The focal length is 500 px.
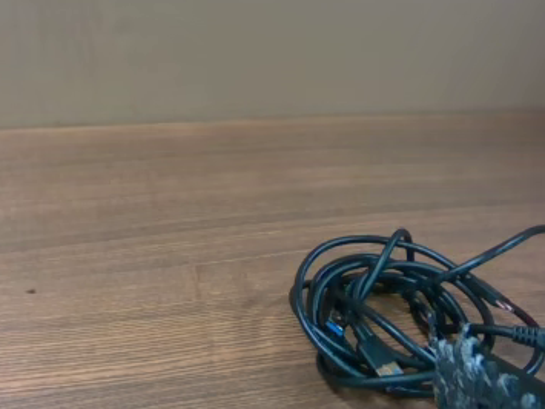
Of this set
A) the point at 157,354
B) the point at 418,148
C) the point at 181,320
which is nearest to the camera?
the point at 157,354

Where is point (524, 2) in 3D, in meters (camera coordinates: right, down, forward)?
(0.324, -0.263, 0.677)

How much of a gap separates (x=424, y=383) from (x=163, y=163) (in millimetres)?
338

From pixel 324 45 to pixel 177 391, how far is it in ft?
1.55

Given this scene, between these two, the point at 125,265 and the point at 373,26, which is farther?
the point at 373,26

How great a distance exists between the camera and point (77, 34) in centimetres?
53.3

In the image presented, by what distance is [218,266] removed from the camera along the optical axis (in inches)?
15.39

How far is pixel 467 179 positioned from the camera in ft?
1.84

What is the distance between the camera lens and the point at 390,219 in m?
0.47

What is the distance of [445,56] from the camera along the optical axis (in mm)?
687

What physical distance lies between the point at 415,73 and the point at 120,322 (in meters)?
0.53

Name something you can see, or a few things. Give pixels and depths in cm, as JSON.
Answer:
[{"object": "plain wall", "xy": [208, 13], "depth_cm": 56.4}]

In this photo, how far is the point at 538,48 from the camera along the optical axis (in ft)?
2.37

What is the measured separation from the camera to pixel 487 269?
425 millimetres

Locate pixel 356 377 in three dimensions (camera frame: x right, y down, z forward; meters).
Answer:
(0.045, 0.094, 0.283)

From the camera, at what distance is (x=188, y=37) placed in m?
0.57

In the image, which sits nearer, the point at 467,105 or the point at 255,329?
the point at 255,329

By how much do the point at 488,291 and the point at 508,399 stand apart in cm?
29.0
